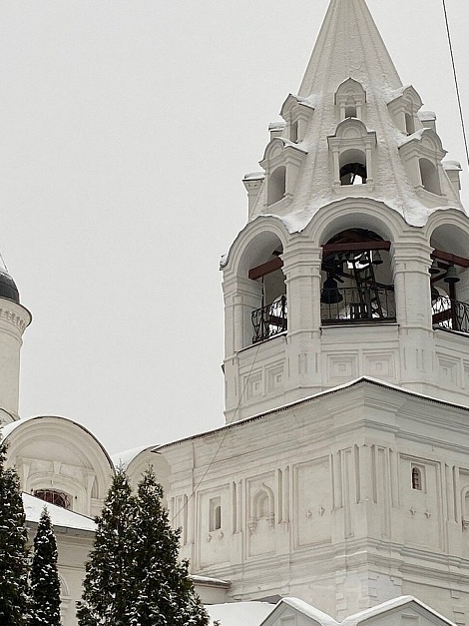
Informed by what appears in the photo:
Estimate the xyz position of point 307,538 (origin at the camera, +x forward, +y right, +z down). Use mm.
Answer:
(21076, 1200, 3680)

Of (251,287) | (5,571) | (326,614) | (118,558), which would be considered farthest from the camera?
(251,287)

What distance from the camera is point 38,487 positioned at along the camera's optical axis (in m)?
25.6

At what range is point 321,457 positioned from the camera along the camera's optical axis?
838 inches

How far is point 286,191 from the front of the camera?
79.4 ft

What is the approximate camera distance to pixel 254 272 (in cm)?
2417

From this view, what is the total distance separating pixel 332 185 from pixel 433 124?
2759 mm

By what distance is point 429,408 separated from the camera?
21504 mm

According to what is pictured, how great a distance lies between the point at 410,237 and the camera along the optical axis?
22748 mm

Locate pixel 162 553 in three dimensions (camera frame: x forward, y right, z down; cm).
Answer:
(1501, -84, 280)

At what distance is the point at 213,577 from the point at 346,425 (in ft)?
12.5

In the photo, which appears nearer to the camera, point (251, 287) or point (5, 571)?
point (5, 571)

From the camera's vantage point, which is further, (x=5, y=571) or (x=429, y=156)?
(x=429, y=156)

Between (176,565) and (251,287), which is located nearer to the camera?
(176,565)

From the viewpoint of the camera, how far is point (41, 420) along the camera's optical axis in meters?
25.9

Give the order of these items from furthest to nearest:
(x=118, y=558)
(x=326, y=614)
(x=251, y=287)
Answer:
1. (x=251, y=287)
2. (x=326, y=614)
3. (x=118, y=558)

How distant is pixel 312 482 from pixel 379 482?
4.29 ft

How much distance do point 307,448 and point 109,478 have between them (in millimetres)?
6285

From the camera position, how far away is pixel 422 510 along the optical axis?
2101 centimetres

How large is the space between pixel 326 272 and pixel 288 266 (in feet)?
3.19

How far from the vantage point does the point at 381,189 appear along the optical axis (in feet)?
77.2

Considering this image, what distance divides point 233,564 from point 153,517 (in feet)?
23.7

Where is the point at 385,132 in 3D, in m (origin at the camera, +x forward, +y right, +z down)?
(24.45, 2.81, -3.35)
